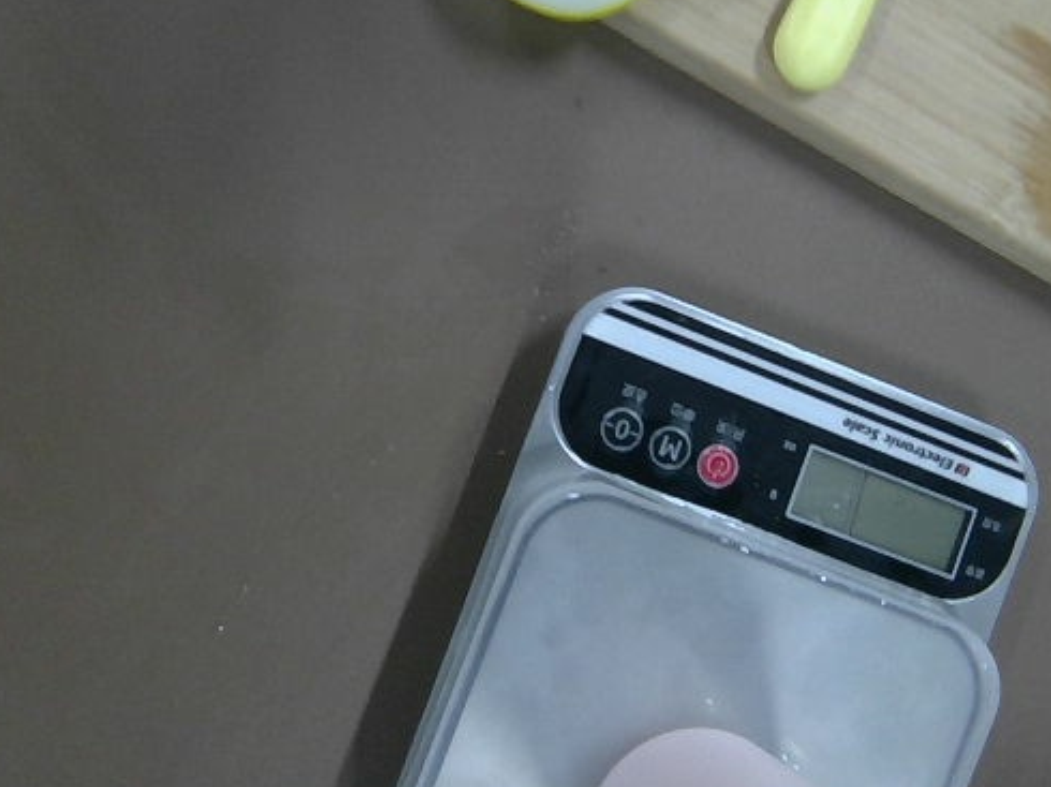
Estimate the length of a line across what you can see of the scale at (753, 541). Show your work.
Actual size ≈ 14.7 cm
Edges: (478, 571), (977, 755)
Size in pixels = sqrt((977 - 478)^2 + (755 - 571)^2) = 532 px
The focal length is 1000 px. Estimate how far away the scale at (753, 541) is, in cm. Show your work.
Depth = focal length * actual size / size in pixels = 1000 * 14.7 / 532 = 27.6 cm
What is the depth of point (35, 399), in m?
0.27
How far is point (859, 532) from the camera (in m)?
0.28
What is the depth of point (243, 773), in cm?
28.4
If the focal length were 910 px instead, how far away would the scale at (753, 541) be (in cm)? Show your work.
Depth = focal length * actual size / size in pixels = 910 * 14.7 / 532 = 25.1 cm
